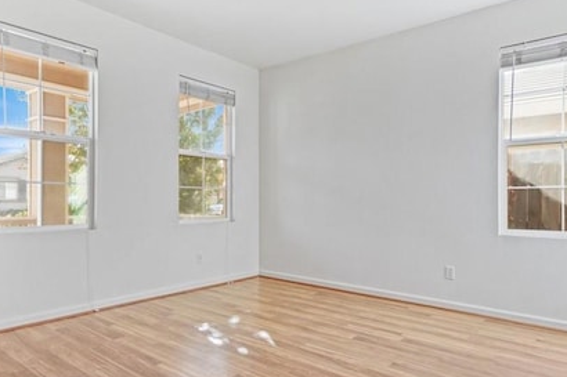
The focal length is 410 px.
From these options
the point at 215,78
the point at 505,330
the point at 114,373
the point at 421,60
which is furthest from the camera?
the point at 215,78

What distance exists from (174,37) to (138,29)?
0.44 metres

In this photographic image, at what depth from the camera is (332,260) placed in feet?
15.5

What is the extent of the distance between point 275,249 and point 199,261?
1.07 metres

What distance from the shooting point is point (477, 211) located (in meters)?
3.76

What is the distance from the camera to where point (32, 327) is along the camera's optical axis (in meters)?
3.10

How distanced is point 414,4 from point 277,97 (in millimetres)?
2109

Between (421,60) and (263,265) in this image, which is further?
(263,265)

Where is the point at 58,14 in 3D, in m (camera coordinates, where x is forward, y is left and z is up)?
(3.45, 1.91, 1.48)

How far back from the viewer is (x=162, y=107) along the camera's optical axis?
427 cm

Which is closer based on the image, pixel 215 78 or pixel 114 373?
pixel 114 373

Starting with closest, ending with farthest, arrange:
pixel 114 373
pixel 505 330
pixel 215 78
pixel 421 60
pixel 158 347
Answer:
1. pixel 114 373
2. pixel 158 347
3. pixel 505 330
4. pixel 421 60
5. pixel 215 78

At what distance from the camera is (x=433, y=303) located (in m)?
3.96

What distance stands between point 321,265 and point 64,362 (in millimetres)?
2984

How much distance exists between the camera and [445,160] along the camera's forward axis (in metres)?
3.96

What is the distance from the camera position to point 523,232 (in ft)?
11.6

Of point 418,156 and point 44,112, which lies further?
point 418,156

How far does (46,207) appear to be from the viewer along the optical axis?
3.39 meters

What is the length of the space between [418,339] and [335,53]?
3.24 metres

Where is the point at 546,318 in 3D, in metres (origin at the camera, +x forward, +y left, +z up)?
(3.37, -2.13, -1.06)

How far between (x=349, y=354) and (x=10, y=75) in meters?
3.31

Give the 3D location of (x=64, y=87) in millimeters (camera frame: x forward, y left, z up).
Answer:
(3548, 1929, 884)

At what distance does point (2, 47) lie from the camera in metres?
3.12
